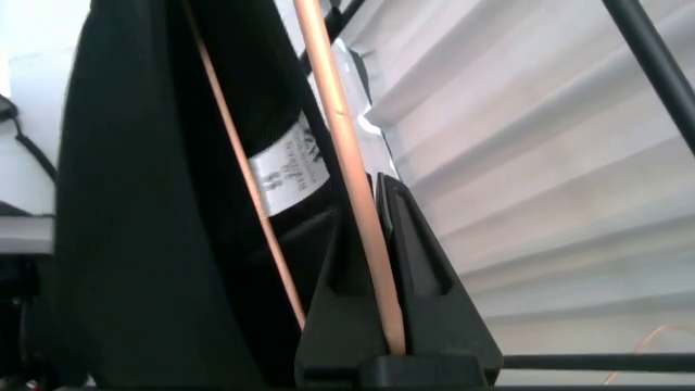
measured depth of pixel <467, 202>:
141 cm
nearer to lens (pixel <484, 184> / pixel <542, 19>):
pixel <542, 19>
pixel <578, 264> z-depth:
109 cm
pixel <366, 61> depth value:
182 cm
